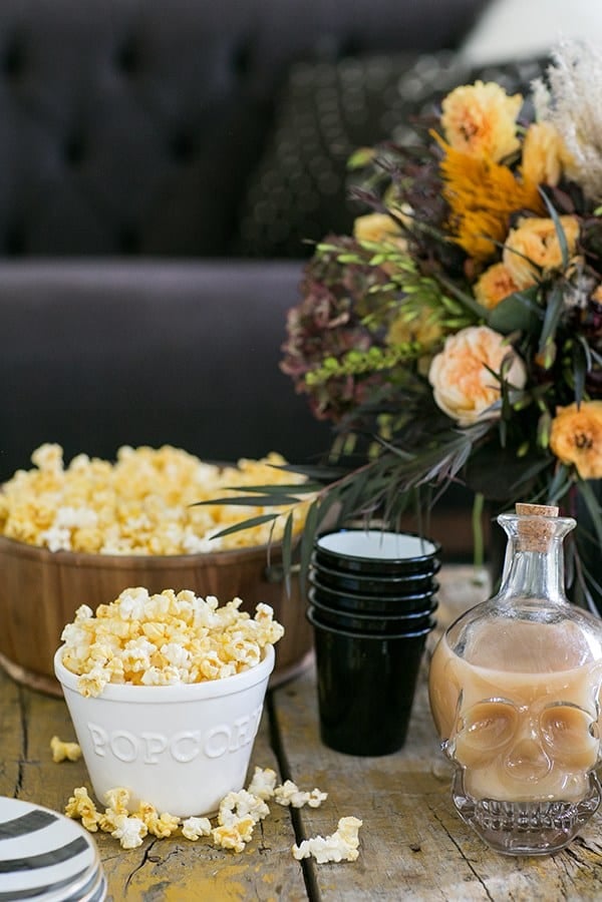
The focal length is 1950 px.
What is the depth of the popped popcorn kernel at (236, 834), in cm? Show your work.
Edge pixels: (211, 833), (253, 833)
True size ≈ 2.4 cm
Apparent size = 253 - 211 = 42 px
Distance = focal length · true size / apparent size = 1950 · 2.4 / 42 = 111.4 cm
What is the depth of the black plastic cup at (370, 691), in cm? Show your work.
Edge pixels: (396, 620), (396, 752)
True size ≈ 8.6 cm
Apparent size = 752 - 620 = 132 px
Distance = focal length · true size / apparent size = 1950 · 8.6 / 132 = 127.0 cm
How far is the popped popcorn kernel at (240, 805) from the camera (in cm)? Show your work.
Edge pixels: (217, 815), (269, 811)
True size ≈ 3.1 cm
Apparent size = √((269 - 217)² + (815 - 811)²) = 52 px
Distance = focal length · true size / apparent size = 1950 · 3.1 / 52 = 116.2 cm
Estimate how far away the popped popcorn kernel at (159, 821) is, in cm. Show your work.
Edge pixels: (133, 812), (177, 832)
True size ≈ 2.8 cm
Apparent size = √((177 - 133)² + (832 - 812)²) = 48 px
Distance = focal length · true size / apparent size = 1950 · 2.8 / 48 = 113.8 cm
